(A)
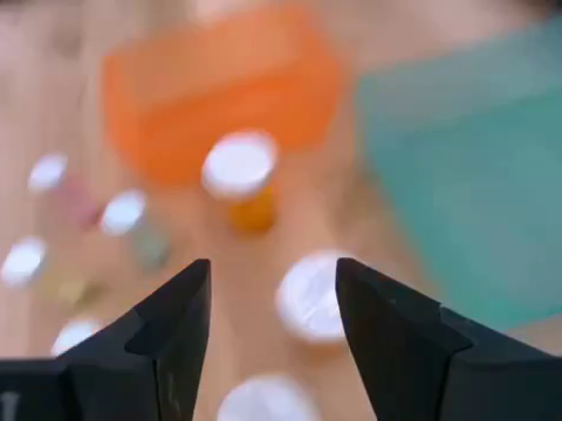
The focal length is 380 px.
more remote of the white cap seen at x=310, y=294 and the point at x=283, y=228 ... The point at x=283, y=228.
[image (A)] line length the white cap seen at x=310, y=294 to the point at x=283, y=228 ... 10 cm.
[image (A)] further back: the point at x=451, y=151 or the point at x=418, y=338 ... The point at x=451, y=151.
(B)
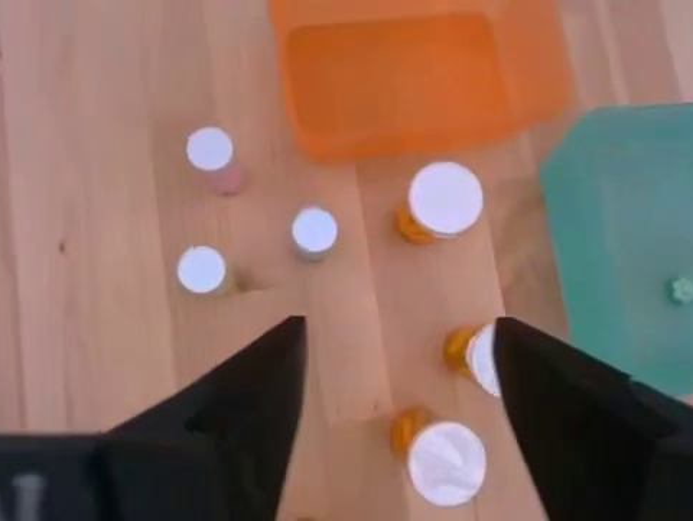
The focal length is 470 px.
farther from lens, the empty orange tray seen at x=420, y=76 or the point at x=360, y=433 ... The empty orange tray seen at x=420, y=76.
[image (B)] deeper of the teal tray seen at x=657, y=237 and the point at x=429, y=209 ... The teal tray seen at x=657, y=237.
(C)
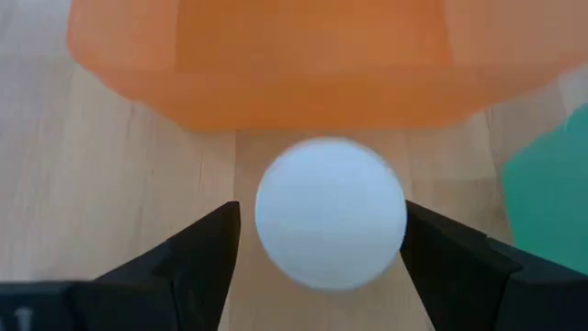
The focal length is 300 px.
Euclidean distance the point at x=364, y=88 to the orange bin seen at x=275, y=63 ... 8 cm.
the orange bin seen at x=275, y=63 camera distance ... 17 cm.
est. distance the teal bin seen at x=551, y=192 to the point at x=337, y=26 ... 14 cm.
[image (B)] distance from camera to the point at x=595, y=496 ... 7 cm.
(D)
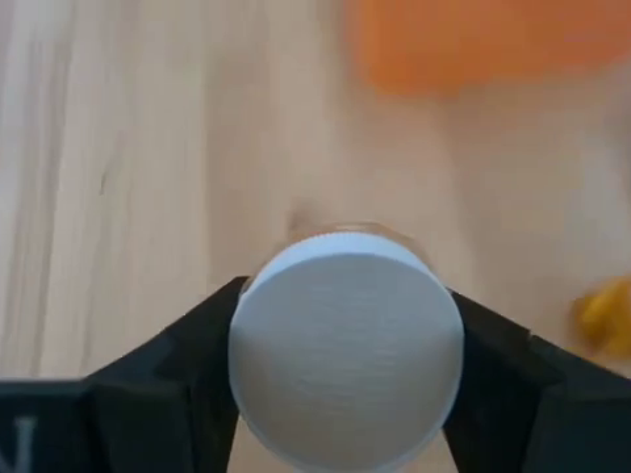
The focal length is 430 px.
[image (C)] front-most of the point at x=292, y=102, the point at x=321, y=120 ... The point at x=292, y=102.
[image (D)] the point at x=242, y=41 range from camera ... 28 cm.
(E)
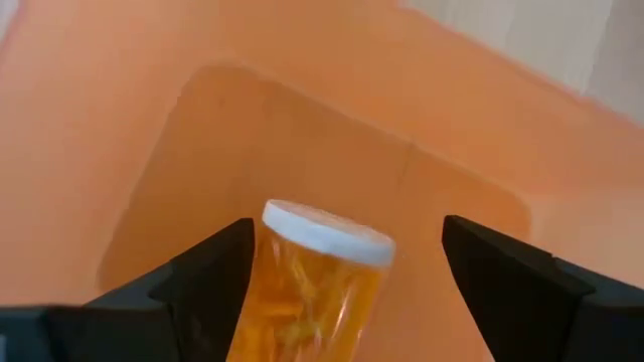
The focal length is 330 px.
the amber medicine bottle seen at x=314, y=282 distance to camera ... 11 cm.
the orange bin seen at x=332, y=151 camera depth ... 14 cm.
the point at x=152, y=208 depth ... 12 cm.
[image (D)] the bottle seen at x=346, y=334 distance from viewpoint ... 8 cm.
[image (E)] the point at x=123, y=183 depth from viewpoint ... 12 cm.
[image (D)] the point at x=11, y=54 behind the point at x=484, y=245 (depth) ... 7 cm.
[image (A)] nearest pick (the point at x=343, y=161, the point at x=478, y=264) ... The point at x=478, y=264.
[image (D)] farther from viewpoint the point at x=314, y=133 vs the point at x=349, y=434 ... The point at x=314, y=133.
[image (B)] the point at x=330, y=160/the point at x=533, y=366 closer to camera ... The point at x=533, y=366.
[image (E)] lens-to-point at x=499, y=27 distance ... 15 cm.
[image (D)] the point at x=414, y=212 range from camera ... 23 cm.
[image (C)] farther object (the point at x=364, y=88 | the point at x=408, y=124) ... The point at x=408, y=124.
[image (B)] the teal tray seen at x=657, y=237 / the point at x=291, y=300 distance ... 28 cm.
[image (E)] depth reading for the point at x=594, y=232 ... 15 cm.
